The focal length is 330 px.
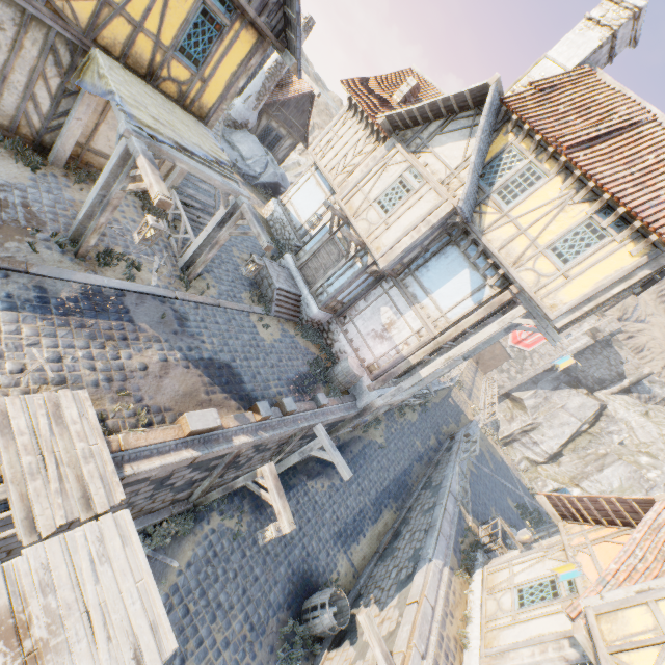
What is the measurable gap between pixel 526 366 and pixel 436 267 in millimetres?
35646

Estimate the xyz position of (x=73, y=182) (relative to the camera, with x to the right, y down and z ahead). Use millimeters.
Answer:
(-6853, -3969, 8789)

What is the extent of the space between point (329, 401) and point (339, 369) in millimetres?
1329

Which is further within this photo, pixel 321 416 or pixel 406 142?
pixel 406 142

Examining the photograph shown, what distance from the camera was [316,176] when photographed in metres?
16.6

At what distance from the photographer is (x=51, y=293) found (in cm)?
649

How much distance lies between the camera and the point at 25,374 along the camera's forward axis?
5340 millimetres

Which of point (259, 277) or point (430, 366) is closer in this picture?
point (430, 366)

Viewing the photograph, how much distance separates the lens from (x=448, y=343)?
12477mm

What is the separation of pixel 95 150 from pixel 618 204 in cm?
1406

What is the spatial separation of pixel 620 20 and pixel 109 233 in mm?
16780

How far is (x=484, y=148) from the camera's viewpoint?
1034cm

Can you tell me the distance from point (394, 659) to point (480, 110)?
15.3 metres

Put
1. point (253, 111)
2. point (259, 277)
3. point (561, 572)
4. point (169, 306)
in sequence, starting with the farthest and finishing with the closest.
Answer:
point (253, 111) → point (259, 277) → point (169, 306) → point (561, 572)

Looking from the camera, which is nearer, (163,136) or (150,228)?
(150,228)

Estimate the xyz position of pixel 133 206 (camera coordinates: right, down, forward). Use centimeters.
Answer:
(-604, -383, 1009)

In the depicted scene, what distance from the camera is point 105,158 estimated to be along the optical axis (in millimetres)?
9391

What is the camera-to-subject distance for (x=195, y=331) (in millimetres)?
8805

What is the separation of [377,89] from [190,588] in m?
19.3

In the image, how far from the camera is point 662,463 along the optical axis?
32.3 m

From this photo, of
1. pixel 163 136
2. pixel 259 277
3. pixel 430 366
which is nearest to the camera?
pixel 163 136

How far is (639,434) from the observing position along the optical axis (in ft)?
117

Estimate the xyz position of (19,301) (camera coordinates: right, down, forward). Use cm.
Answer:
(-561, -55, 595)
